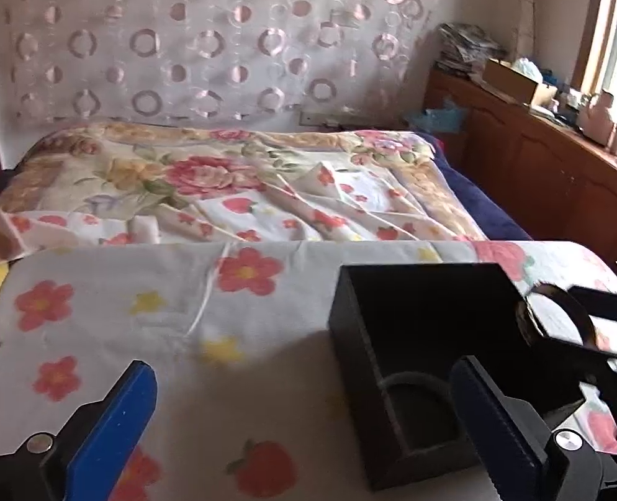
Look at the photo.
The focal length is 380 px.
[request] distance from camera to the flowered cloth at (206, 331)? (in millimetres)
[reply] 253
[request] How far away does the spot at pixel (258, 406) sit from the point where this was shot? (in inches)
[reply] 8.4
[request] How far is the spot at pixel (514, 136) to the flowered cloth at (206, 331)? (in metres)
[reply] 1.729
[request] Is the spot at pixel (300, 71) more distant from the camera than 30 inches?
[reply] yes
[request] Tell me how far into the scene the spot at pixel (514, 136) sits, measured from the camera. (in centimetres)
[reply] 152.4
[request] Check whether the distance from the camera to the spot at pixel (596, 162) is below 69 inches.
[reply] yes
